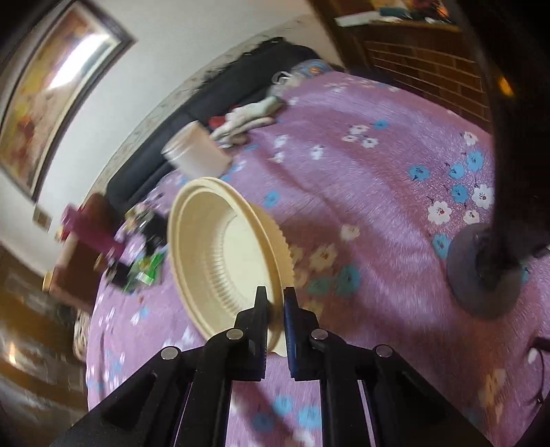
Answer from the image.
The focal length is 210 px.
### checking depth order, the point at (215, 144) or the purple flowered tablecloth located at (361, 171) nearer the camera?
purple flowered tablecloth located at (361, 171)

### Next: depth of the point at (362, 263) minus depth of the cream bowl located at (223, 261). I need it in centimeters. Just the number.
-2.5

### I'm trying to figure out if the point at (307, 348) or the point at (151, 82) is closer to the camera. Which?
point at (307, 348)

